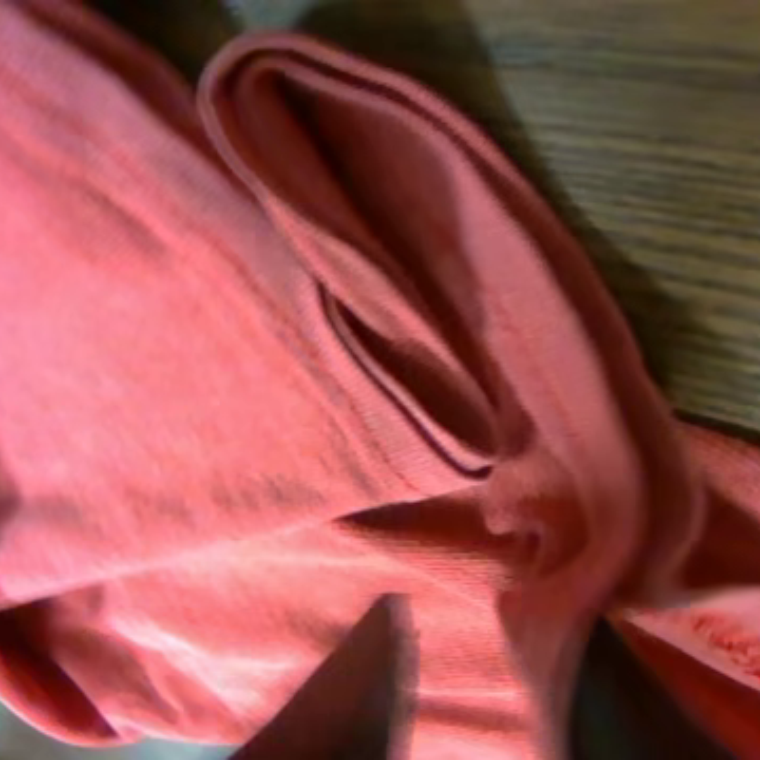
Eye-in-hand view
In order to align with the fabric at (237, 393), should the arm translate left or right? Left.
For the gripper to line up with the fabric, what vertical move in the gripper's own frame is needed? Up 0.027 meters.
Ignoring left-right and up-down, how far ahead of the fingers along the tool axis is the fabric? Roughly 0.019 meters.
